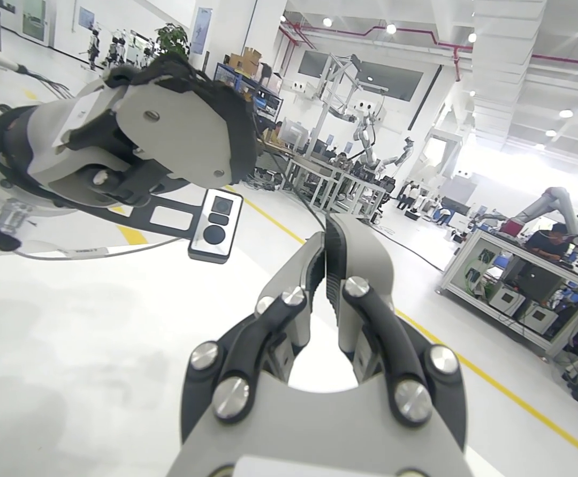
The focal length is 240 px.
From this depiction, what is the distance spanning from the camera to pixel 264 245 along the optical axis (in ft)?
7.77

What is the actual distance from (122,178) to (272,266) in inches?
77.81

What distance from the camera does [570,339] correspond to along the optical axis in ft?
6.67

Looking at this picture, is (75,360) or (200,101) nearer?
(200,101)

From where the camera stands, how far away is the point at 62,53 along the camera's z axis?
5825 mm

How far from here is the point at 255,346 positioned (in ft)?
0.23

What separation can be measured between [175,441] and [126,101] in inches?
12.96

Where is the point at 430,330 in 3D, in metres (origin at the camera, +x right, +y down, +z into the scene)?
(1.289, 0.828, 2.008)

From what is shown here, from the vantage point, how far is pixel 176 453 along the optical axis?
0.906ft

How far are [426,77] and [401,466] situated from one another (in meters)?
7.63

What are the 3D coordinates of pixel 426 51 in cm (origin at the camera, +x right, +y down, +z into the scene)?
(325.6, -442.3, 501.7)

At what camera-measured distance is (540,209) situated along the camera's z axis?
240.4 centimetres

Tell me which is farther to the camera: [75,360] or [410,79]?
[410,79]

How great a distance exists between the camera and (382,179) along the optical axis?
4246 millimetres

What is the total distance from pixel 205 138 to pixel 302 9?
7949mm

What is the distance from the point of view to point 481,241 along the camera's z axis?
8.345 feet

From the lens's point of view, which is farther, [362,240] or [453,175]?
[453,175]
